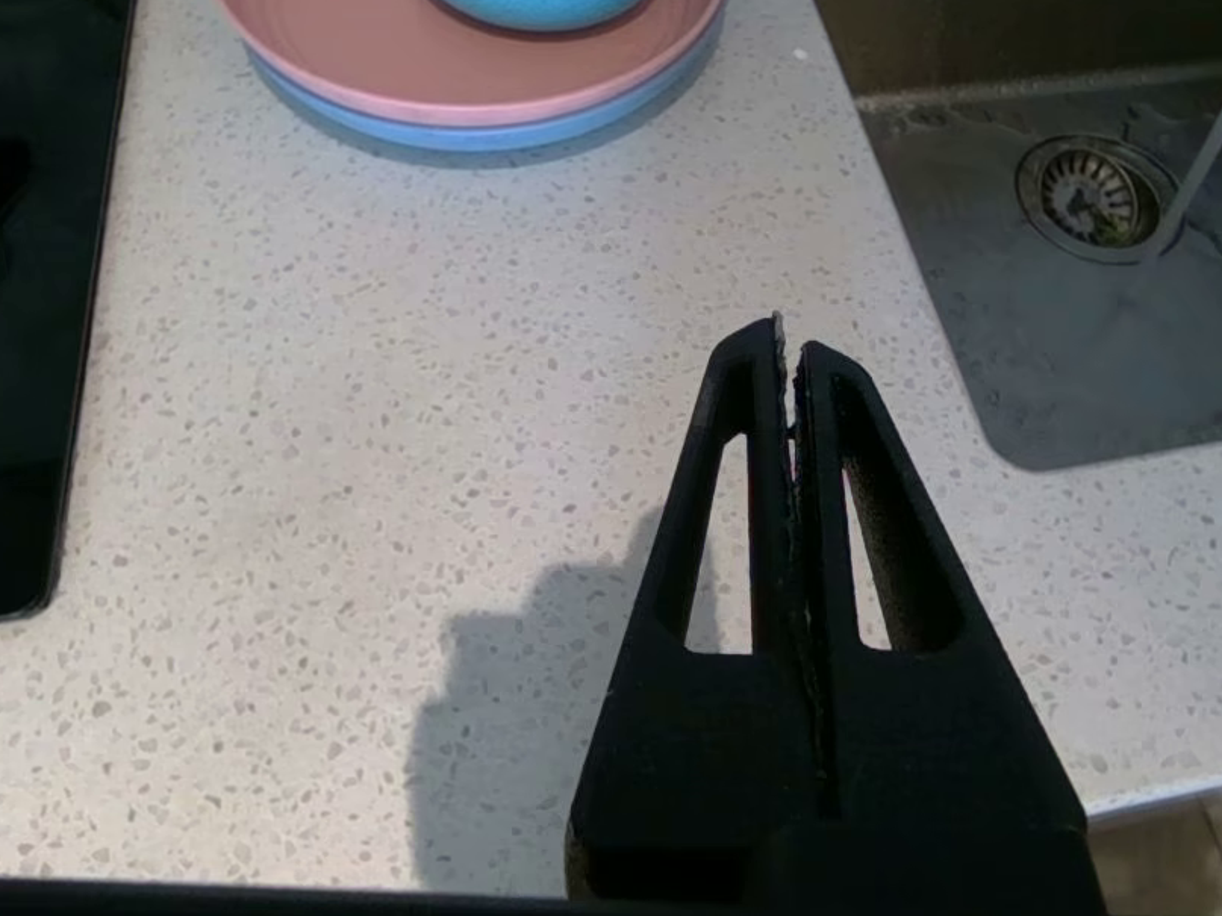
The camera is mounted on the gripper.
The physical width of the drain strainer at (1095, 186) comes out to 10 cm.
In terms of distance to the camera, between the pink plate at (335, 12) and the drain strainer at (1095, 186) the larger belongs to the drain strainer.
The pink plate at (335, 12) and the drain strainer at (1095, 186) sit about 50 cm from each other.
